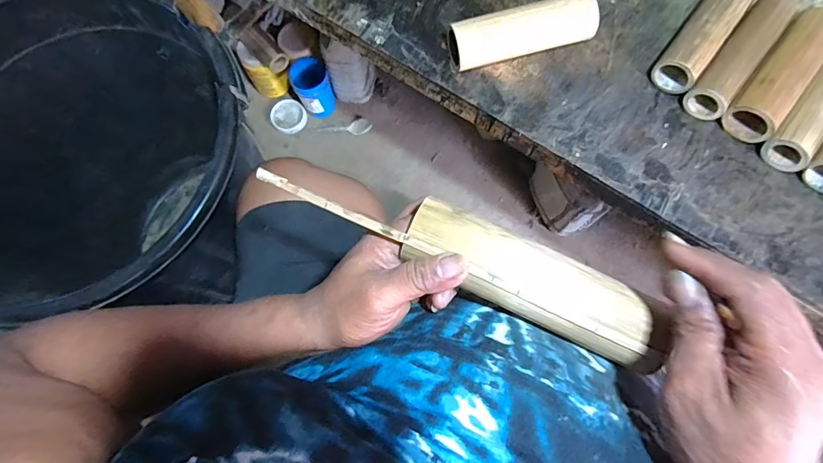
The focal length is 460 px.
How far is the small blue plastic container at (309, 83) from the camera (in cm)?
111.0
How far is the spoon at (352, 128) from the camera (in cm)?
114.7
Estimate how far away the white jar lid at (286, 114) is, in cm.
115.5
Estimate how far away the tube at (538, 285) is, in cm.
31.1
